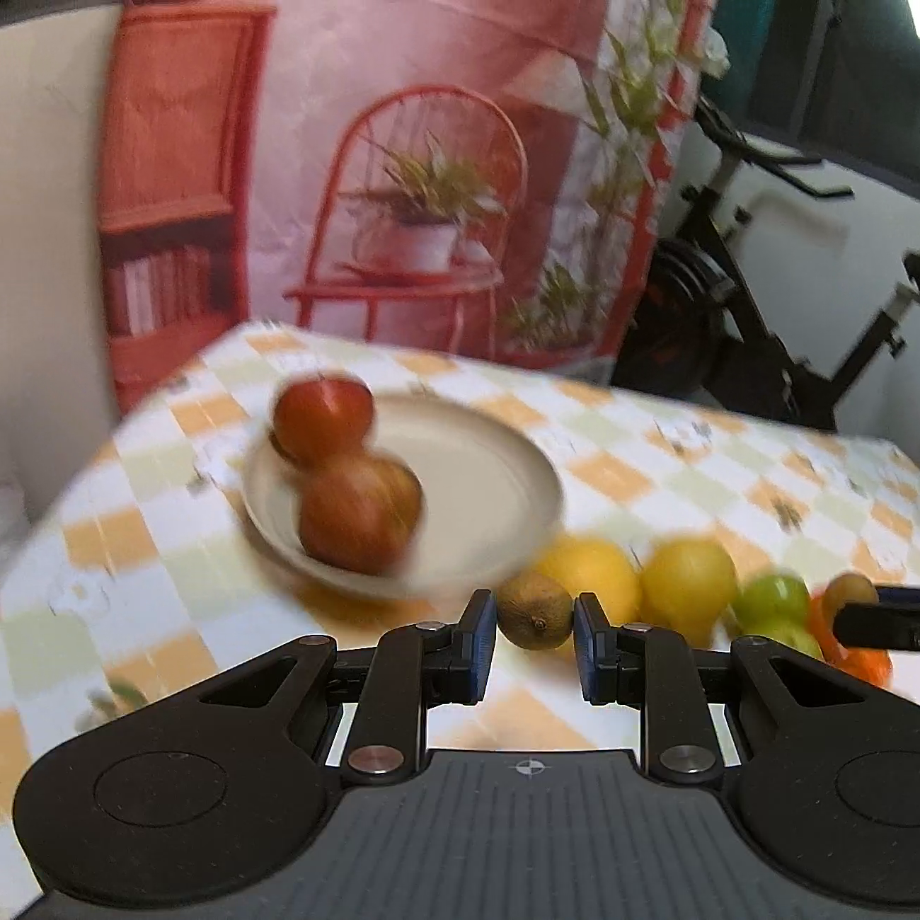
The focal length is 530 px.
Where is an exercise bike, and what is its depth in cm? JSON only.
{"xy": [677, 346], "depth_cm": 143.4}
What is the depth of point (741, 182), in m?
1.400
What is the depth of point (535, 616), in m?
0.147
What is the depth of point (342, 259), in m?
0.748
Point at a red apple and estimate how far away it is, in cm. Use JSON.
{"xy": [323, 417], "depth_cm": 29.6}
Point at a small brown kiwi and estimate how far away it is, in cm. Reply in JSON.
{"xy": [536, 608], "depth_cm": 14.7}
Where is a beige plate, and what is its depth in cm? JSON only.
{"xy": [492, 490], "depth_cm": 35.0}
